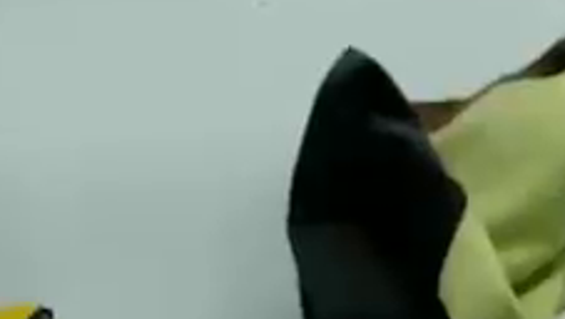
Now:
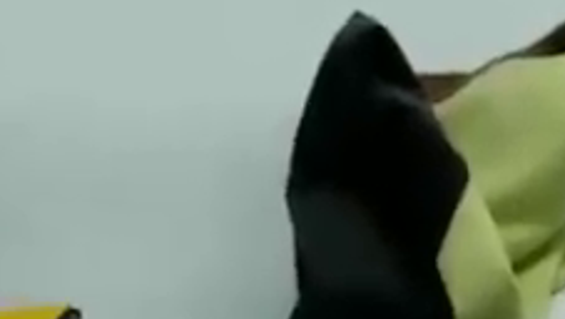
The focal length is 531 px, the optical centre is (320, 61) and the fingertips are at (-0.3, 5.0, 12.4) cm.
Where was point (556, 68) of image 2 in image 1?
[551, 89]
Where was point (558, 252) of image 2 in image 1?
[563, 271]
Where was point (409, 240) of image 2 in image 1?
[409, 269]
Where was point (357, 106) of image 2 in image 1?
[353, 141]
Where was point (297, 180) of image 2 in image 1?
[297, 216]
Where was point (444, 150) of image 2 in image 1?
[440, 178]
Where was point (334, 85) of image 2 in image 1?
[329, 122]
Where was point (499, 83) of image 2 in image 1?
[494, 108]
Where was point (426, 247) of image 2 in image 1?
[427, 275]
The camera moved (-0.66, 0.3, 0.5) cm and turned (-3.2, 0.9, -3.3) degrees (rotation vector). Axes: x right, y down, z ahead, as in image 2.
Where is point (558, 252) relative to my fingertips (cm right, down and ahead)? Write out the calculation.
Match in image 1: (563, 271)
Lens distortion: large, but it mostly cancels out here
With the camera's turn undone = (563, 271) rotated by (3.2, -0.9, 3.3) degrees = (537, 249)
Shift in x = 537 - 558 = -21 px
Pixels from centre = 537 - 320 = 217 px
Depth = (focal length * move right - pixels from centre * move ahead) / shift = (531 * (-0.66) - 217 * 0.5) / (-21) = (-350.46 - 108.5) / (-21) = -458.96 / (-21) = 21.9 cm
Right of the camera ~ 11.2 cm
Down from the camera ~ 8.9 cm
Offset = (right, down, depth) - fingertips = (11.2, 8.9, 21.9) - (-0.3, 5.0, 12.4) = (11.5, 3.9, 9.5) cm
Would the fingertips close on that exact spot? no
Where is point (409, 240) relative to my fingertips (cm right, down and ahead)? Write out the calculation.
Match in image 1: (409, 269)
Lens distortion: large, but it mostly cancels out here
With the camera's turn undone = (409, 269) rotated by (3.2, -0.9, 3.3) degrees = (388, 239)
Shift in x = 388 - 409 = -21 px
Pixels from centre = 388 - 320 = 68 px
Depth = (focal length * move right - pixels from centre * move ahead) / shift = (531 * (-0.66) - 68 * 0.5) / (-21) = (-350.46 - 34) / (-21) = -384.46 / (-21) = 18.3 cm
Right of the camera ~ 3.2 cm
Down from the camera ~ 6.5 cm
Offset = (right, down, depth) - fingertips = (3.2, 6.5, 18.3) - (-0.3, 5.0, 12.4) = (3.5, 1.5, 5.9) cm
Would the fingertips close on that exact spot? no
